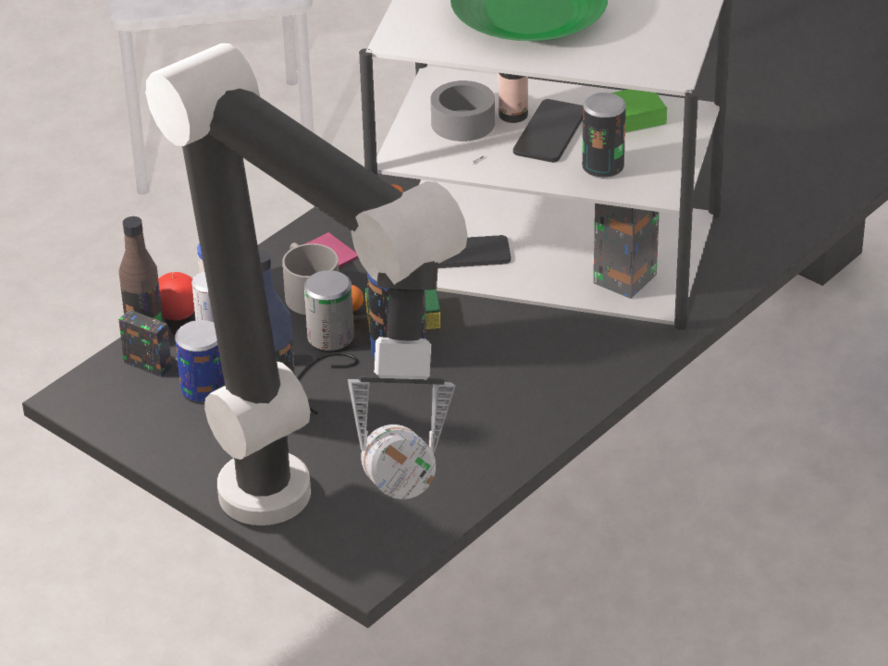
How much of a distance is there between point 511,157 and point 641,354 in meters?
0.373

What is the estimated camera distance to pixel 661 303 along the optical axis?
4.133m

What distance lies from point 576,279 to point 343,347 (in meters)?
0.407

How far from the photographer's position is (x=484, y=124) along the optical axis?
4.111m

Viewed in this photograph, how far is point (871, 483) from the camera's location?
501.7 centimetres

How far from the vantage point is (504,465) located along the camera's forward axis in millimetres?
3850

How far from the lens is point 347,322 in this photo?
4.044 meters

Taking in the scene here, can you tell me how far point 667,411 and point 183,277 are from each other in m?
1.411

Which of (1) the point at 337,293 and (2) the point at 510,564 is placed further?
(2) the point at 510,564

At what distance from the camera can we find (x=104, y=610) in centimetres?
479.0

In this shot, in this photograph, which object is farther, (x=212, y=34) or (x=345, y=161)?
(x=212, y=34)

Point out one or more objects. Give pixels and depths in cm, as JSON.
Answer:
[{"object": "can", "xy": [603, 135], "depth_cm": 397.4}, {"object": "bottle", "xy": [139, 273], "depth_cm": 398.8}]

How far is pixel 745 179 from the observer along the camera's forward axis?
440.4 centimetres

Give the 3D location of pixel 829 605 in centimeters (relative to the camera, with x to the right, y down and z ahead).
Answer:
(71.1, 50.3, 476.1)

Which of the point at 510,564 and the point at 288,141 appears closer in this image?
the point at 288,141

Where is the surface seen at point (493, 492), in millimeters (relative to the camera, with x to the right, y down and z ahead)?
(73, 235, 3805)

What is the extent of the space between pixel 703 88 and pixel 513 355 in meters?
0.825

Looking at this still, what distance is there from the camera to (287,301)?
4.153m
